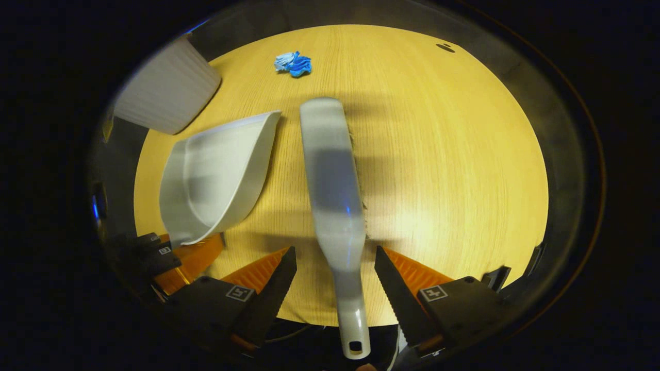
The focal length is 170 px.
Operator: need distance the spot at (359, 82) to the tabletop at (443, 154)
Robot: Around 0.153 meters
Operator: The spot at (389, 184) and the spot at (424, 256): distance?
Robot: Around 0.101 meters
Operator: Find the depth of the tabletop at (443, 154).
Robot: Around 0.156 meters
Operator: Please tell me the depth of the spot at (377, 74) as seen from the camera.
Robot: Around 0.175 meters
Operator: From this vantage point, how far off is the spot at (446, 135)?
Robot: Around 0.158 meters
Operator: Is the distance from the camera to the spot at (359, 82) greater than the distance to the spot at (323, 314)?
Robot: Yes
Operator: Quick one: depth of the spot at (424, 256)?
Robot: Around 0.148 meters
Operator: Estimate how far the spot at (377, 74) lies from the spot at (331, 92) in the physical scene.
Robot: Around 0.081 meters
